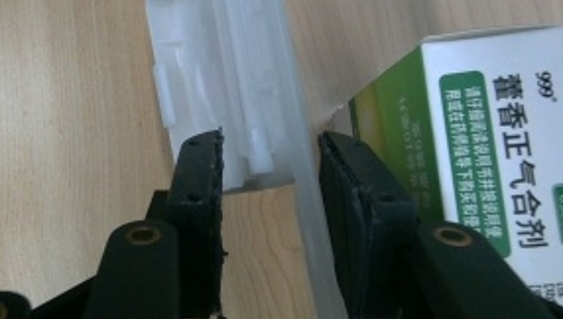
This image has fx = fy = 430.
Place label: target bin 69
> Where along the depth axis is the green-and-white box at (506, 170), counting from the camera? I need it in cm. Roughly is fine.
9
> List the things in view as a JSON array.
["gripper jaws", "translucent plastic container", "green and white box", "wooden table"]
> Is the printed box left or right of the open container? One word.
Right
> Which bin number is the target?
Bin 69
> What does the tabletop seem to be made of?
Wood or wood-look laminate
